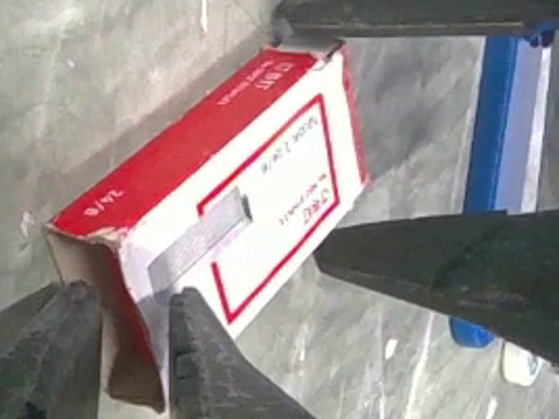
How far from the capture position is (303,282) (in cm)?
22.1

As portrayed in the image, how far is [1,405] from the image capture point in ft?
0.29

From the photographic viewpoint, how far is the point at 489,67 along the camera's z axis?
0.30m

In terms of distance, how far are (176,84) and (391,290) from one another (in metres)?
0.07

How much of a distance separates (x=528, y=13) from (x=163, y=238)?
7.3 centimetres

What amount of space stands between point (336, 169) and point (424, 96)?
0.259 feet

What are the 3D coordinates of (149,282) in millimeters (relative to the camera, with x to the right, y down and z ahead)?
(-22, 12, 147)

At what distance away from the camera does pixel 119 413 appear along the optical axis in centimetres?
16.9

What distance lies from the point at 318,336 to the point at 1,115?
0.12m

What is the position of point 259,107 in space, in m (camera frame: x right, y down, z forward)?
(-0.004, -0.019, 0.171)

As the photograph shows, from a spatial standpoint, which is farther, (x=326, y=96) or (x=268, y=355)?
(x=268, y=355)

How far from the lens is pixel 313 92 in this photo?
7.16 inches

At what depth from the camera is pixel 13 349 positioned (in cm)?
10.8

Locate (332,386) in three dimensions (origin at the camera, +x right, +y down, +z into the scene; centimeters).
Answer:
(1.3, 4.7, 24.3)

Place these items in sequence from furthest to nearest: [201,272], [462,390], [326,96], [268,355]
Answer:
[462,390], [268,355], [326,96], [201,272]

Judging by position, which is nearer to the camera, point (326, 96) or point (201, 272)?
point (201, 272)

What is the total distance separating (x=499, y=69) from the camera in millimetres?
296

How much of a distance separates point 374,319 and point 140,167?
0.12m

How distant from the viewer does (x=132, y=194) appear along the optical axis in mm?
150

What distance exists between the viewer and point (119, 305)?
5.78 inches

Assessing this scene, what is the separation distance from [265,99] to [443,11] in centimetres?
3.6

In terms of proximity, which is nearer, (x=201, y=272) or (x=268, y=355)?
(x=201, y=272)

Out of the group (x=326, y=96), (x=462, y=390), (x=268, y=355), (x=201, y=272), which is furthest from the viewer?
(x=462, y=390)
